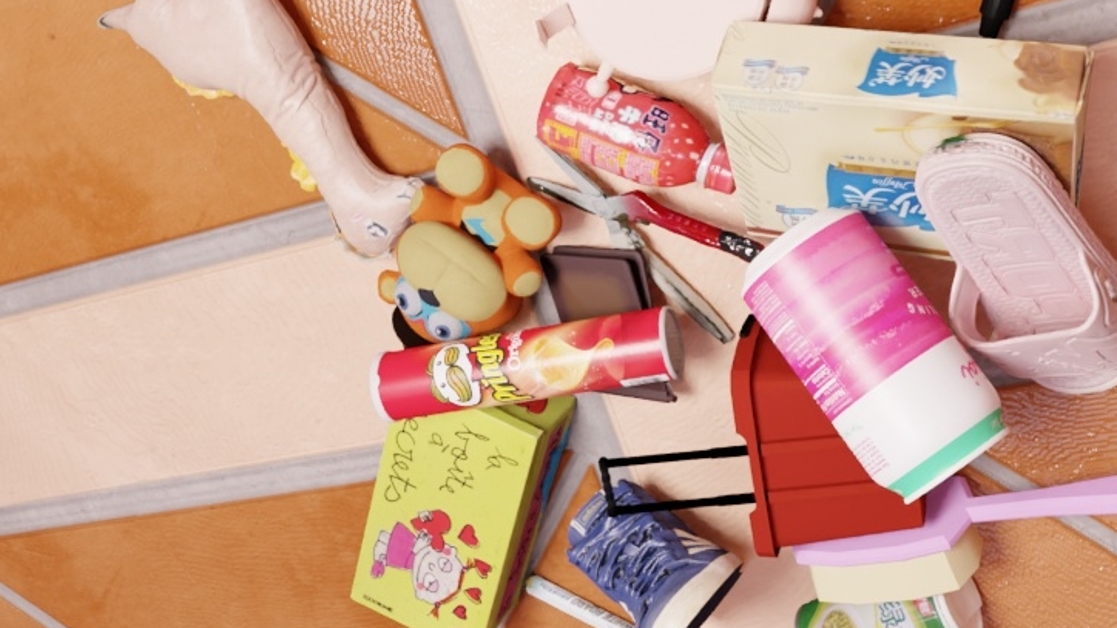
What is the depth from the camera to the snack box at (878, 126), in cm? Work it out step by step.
Opposite edges: (718, 123), (1081, 150)
Physical span parallel to the image plane ≈ 21.7 cm
Span in pixels = √((1081 − 718)² + (150 − 123)²) = 364 px
Focal length ≈ 1420 px
Depth = focal length × physical span / span in pixels = 1420 × 21.7 / 364 = 84.7 cm
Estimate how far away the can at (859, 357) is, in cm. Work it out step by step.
Opposite edges: (786, 232), (961, 469)
Physical span parallel to the image plane ≈ 17.4 cm
Span in pixels = √((961 − 786)² + (469 − 232)²) = 295 px
Depth = focal length × physical span / span in pixels = 1420 × 17.4 / 295 = 83.8 cm
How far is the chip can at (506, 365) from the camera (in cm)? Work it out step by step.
Opposite edges: (370, 386), (683, 343)
Physical span parallel to the image plane ≈ 21.9 cm
Span in pixels = √((683 − 370)² + (386 − 343)²) = 316 px
Depth = focal length × physical span / span in pixels = 1420 × 21.9 / 316 = 98.4 cm
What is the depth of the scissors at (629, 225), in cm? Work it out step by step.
Opposite edges: (530, 177), (732, 340)
Physical span parallel to the image plane ≈ 17.9 cm
Span in pixels = √((732 − 530)² + (340 − 177)²) = 260 px
Depth = focal length × physical span / span in pixels = 1420 × 17.9 / 260 = 97.8 cm
